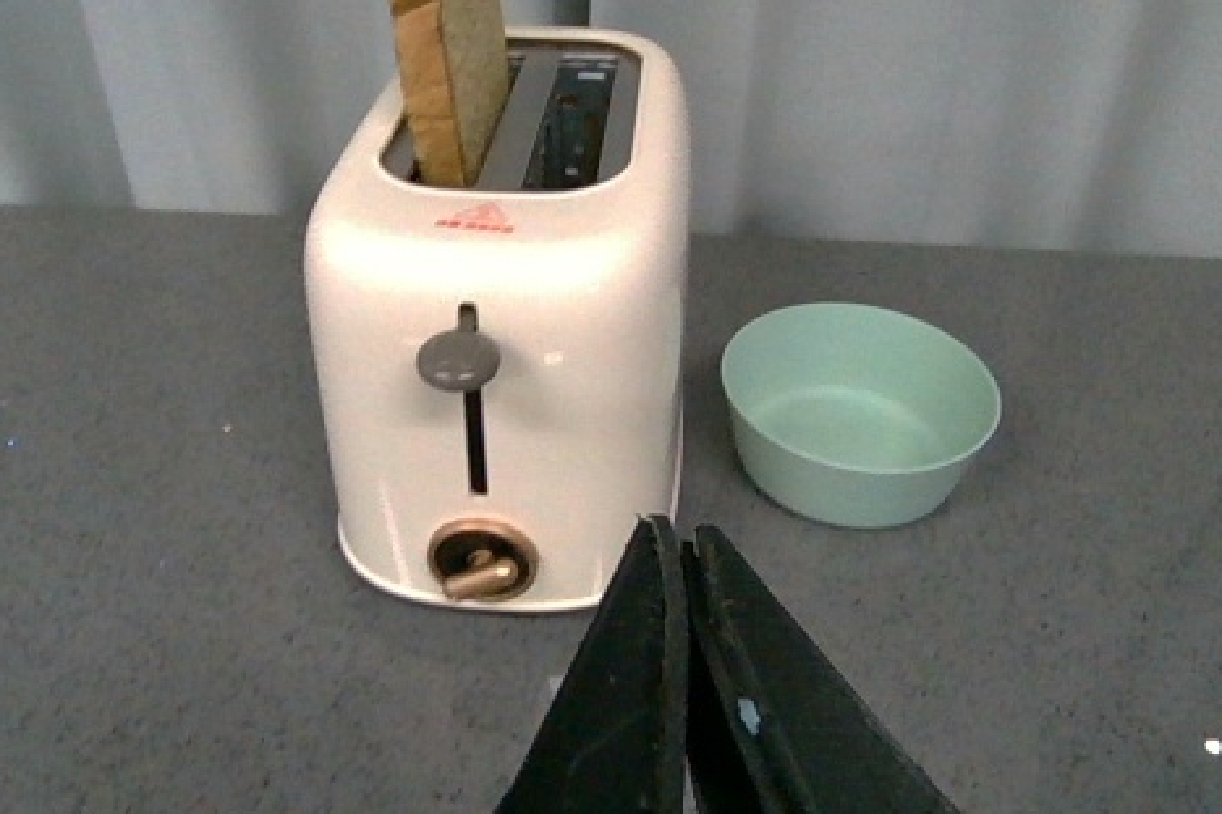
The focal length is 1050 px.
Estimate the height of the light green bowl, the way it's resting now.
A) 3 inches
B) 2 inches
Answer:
B
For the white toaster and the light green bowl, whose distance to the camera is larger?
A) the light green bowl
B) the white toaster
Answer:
A
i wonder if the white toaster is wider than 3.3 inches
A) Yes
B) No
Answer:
A
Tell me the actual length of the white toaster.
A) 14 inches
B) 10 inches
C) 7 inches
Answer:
C
